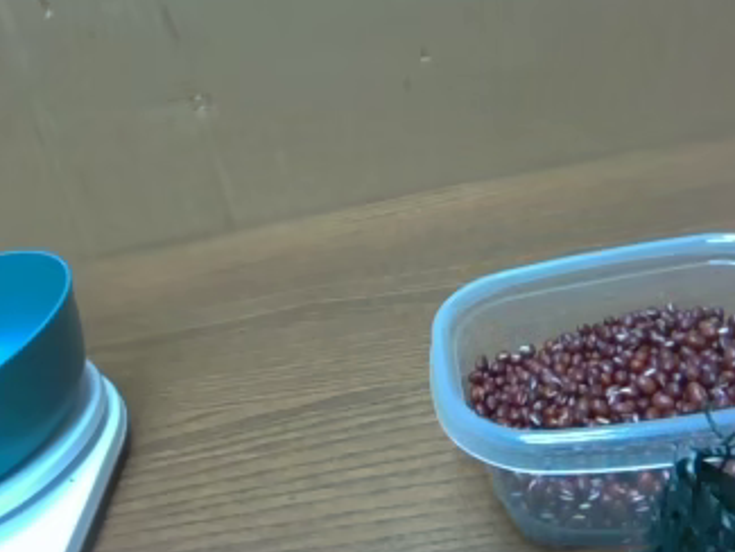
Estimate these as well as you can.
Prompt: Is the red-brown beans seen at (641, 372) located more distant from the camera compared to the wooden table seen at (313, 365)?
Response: No

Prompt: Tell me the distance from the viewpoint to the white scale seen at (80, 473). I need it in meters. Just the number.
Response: 0.370

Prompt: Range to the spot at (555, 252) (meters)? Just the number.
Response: 0.500

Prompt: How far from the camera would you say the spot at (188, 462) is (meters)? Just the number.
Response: 0.397

